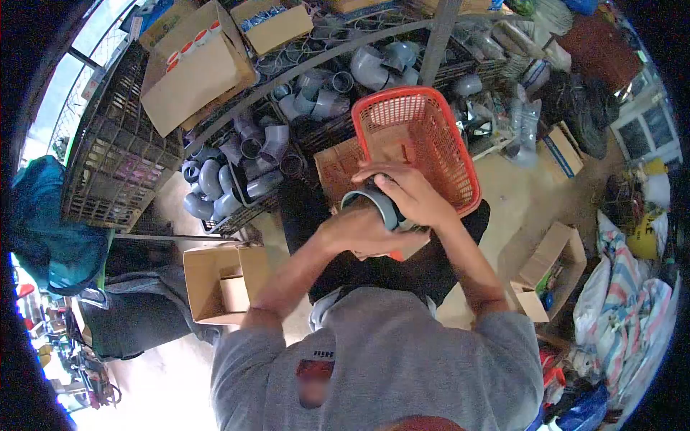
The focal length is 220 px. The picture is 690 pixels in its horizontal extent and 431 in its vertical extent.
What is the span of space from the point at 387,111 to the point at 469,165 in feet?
1.198

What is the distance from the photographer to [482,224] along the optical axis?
2.058 ft

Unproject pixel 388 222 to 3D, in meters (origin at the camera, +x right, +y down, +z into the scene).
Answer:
(0.056, 0.005, 0.337)

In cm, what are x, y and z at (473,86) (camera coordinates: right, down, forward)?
(65.6, -71.2, 89.8)

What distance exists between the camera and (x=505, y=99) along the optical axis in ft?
2.989

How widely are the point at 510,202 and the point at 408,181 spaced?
3.490ft

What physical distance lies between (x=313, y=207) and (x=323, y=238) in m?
0.610

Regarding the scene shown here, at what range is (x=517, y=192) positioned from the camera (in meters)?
0.994

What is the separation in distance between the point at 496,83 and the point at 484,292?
1218mm

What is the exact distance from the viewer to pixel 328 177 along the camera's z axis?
34.17 inches

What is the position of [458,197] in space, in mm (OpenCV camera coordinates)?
(372, -74, 704)

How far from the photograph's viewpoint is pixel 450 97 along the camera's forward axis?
905mm

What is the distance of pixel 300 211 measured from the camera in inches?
37.06

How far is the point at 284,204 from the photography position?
92.2 centimetres

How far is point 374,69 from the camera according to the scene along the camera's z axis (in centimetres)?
77.6

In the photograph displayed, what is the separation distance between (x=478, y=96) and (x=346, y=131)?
30.19 inches

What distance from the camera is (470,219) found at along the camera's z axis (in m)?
0.620

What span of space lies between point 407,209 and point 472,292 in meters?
0.223
